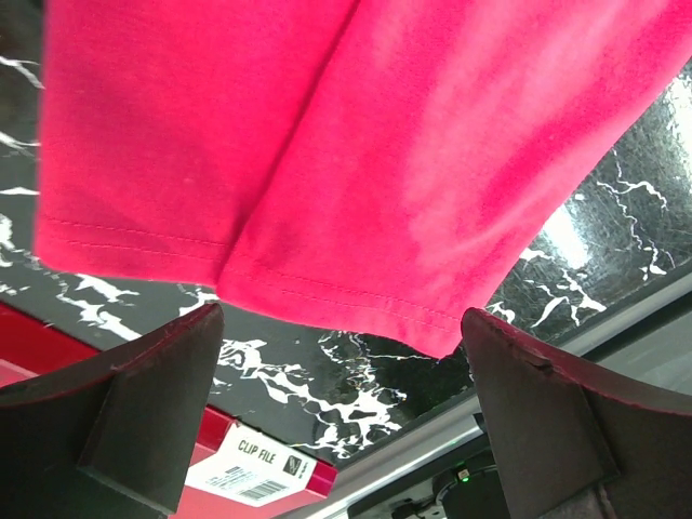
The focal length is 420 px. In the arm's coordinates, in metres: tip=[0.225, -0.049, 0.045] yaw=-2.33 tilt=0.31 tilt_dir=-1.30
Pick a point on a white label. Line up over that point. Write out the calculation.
White label: pixel (253, 470)
Going straight down, the gripper lands at: (332, 273)
Error right in the image ≈ -0.048 m
Error up in the image ≈ -0.139 m
Image right, in the arm's axes = (cos(yaw), sin(yaw)) = (cos(-2.33), sin(-2.33)) = (-0.688, -0.725)
Image up, in the arm's axes = (-sin(yaw), cos(yaw)) = (0.725, -0.688)
Move = error right · image right + error up · image up = -0.048 · (-0.688, -0.725) + (-0.139) · (0.725, -0.688) = (-0.068, 0.130) m
Goal = tip + move = (0.225, -0.049) + (-0.068, 0.130) = (0.157, 0.081) m
Distance to move = √((-0.068)² + 0.130²) = 0.147 m
Lined up already (within 0.02 m)? 0.147 ≥ 0.02, so no
